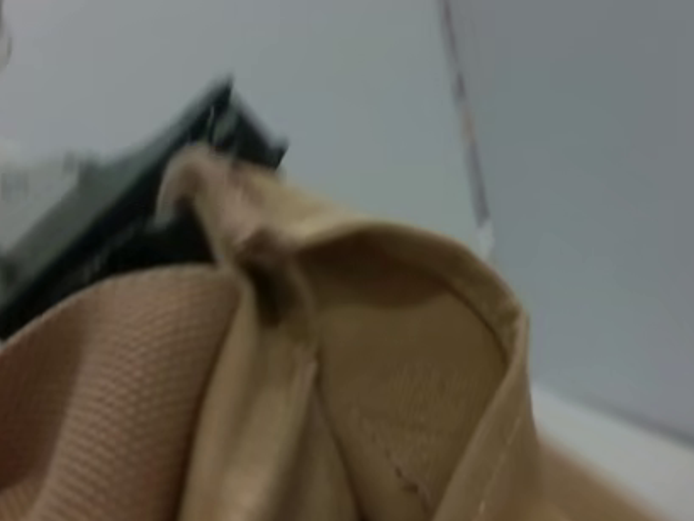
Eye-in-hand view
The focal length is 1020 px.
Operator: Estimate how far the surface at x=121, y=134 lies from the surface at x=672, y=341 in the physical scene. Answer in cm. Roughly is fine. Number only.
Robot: 47
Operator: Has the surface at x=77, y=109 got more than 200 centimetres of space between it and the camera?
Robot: No
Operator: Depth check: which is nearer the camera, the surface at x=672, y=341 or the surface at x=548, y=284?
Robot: surface at x=672, y=341
